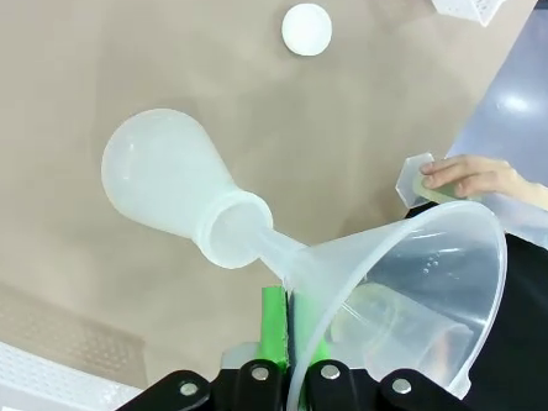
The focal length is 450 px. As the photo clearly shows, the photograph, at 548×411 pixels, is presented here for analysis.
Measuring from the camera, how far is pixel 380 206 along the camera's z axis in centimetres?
56.9

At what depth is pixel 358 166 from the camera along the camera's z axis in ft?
1.72

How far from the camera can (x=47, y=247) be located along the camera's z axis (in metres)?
0.36

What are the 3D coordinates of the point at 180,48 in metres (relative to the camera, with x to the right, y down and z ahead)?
(-0.082, -0.138, 0.370)

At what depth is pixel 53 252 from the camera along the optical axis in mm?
366

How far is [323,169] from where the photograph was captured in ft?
1.64

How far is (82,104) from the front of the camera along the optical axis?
341 mm

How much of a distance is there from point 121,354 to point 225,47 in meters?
0.33

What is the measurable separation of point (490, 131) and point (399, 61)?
1.91m

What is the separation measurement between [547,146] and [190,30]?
293.7 centimetres

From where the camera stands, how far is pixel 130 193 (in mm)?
337

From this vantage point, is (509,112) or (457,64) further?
(509,112)

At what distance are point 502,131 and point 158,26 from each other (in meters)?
2.30

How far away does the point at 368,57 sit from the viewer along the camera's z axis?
48.1cm

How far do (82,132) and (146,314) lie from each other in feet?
0.65

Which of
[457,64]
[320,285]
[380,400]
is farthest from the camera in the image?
[457,64]

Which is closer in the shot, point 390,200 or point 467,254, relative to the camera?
point 467,254

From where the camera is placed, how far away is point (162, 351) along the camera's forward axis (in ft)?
1.51

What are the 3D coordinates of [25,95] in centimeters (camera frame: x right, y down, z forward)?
(-20.0, -8.8, 31.3)

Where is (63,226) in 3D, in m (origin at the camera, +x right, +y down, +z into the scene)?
(-0.186, 0.019, 0.364)

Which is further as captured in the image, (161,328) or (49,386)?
(161,328)

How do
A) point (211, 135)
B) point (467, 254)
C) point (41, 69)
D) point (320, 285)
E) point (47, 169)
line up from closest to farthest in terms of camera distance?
1. point (320, 285)
2. point (467, 254)
3. point (41, 69)
4. point (47, 169)
5. point (211, 135)

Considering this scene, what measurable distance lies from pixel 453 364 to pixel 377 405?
74mm
